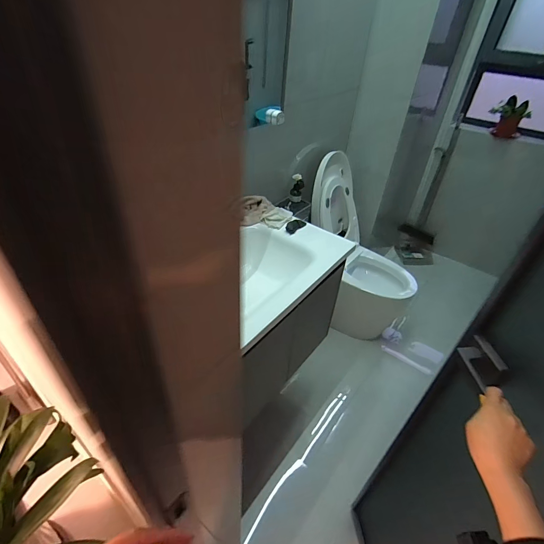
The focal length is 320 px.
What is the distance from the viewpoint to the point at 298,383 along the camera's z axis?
5.786 feet

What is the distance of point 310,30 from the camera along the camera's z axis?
152.4 centimetres

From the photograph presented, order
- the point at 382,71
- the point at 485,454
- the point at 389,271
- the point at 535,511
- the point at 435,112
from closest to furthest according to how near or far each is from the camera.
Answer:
the point at 535,511 → the point at 485,454 → the point at 382,71 → the point at 389,271 → the point at 435,112

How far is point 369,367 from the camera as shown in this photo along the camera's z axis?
1.90 m

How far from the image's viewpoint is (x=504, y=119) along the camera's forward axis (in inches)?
74.54

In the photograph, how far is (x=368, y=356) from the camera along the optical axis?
74.72 inches

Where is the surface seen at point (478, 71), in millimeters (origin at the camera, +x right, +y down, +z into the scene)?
(1223, -1189, 1916)

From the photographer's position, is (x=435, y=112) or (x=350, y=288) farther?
(x=435, y=112)

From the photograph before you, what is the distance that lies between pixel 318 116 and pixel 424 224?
1.18m

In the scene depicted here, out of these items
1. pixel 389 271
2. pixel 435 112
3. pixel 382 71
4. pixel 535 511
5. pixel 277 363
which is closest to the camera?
pixel 535 511

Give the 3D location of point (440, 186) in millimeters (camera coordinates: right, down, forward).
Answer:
(1183, -596, 2266)

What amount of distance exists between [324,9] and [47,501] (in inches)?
78.07

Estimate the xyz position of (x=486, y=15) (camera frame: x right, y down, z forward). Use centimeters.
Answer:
(117.4, -140.6, 177.1)

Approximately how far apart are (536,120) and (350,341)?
1601 millimetres

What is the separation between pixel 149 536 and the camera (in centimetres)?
26.2

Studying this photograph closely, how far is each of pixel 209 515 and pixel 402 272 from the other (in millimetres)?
1405

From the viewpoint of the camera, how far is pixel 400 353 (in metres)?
1.96

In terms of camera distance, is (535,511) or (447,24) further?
(447,24)

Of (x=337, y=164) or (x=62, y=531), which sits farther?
(x=337, y=164)

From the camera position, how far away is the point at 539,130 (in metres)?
1.79

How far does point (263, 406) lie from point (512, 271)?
3.456 feet

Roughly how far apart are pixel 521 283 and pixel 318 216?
116.6cm

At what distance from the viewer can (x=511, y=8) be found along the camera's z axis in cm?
170.5
